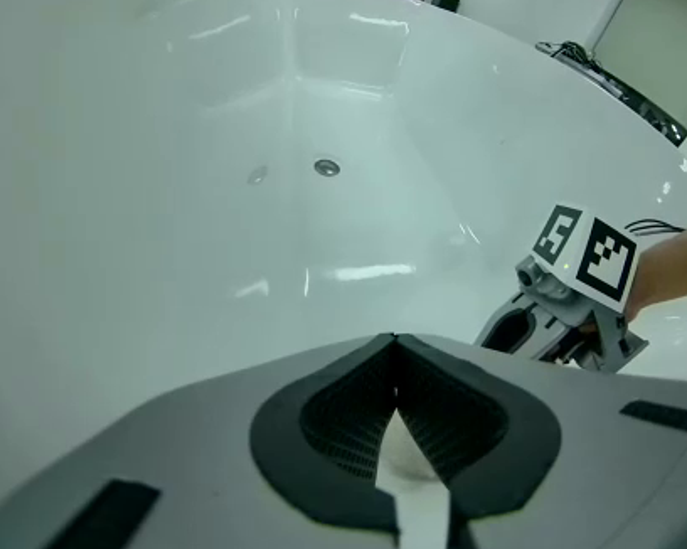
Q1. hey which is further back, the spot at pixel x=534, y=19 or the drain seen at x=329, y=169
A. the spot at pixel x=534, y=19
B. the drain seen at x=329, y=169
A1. A

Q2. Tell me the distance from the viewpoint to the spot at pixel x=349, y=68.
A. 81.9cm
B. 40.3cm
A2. A

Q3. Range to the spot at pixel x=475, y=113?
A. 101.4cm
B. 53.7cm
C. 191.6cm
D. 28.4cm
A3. B

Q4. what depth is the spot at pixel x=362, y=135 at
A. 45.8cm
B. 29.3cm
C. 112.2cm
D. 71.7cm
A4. D

